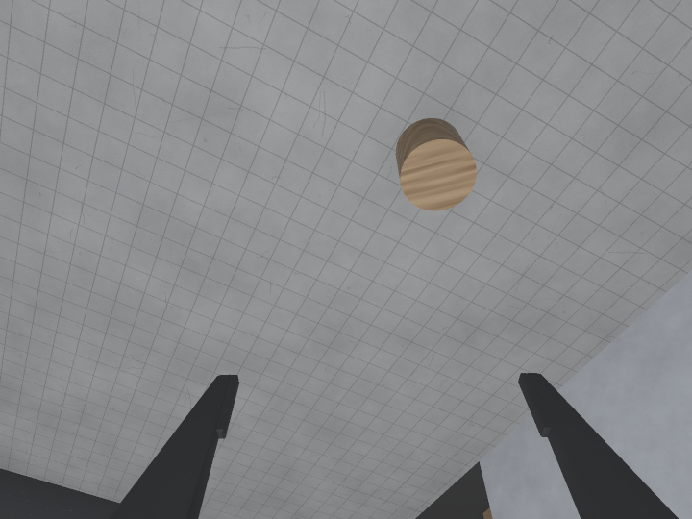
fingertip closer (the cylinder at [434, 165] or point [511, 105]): cylinder at [434, 165]
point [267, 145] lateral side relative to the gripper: left
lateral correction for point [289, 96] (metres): left: 0.046
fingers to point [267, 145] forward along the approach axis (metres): 0.198
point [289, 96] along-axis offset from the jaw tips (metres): 0.197
